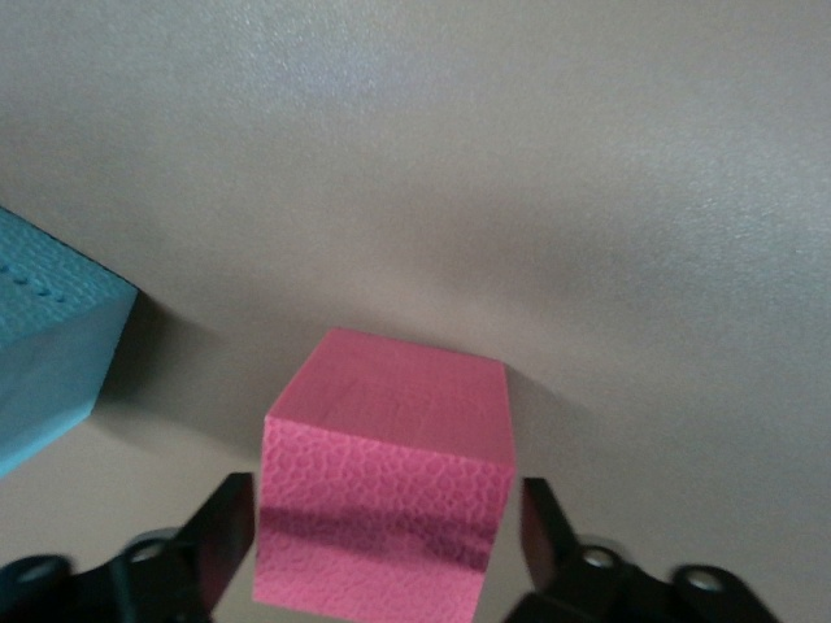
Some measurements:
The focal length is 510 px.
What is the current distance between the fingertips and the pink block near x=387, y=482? 5 cm
